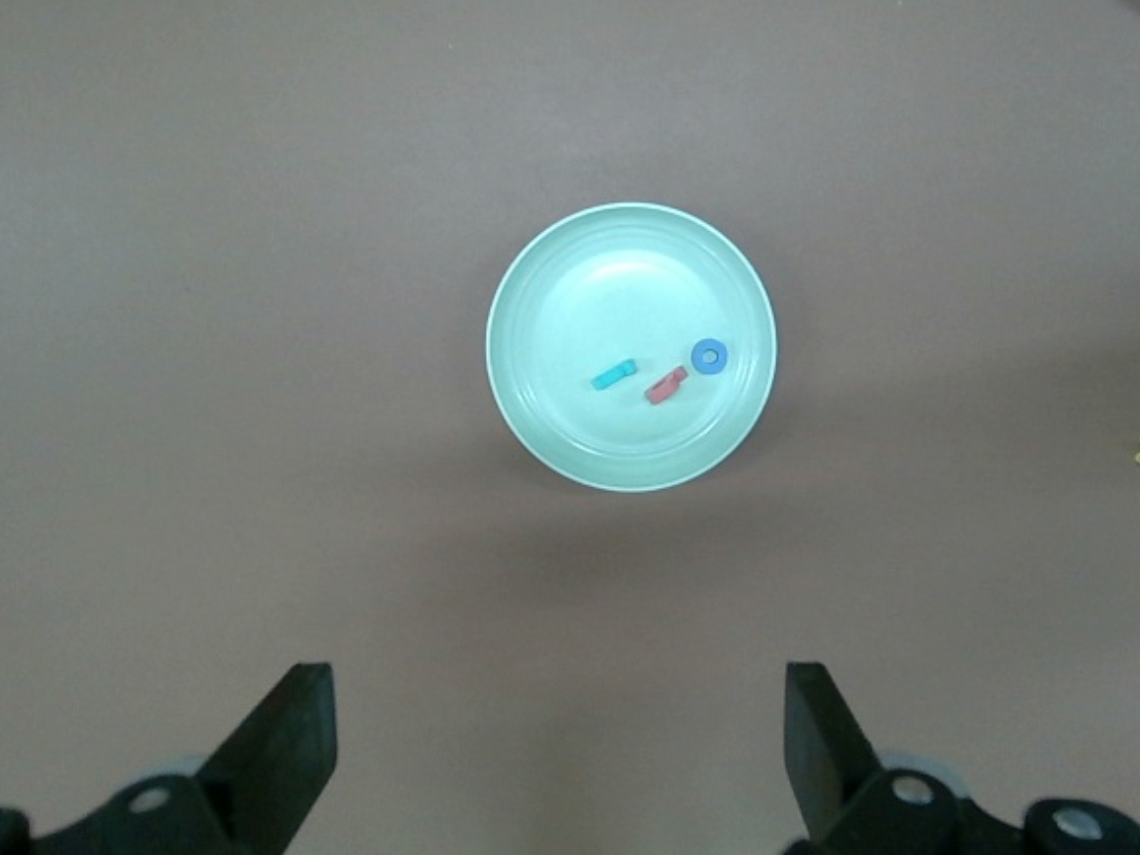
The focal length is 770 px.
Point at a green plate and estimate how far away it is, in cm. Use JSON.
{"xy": [605, 274], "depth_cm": 53.1}
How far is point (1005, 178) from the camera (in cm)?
52.4
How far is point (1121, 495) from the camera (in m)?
0.562
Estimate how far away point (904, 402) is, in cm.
55.1
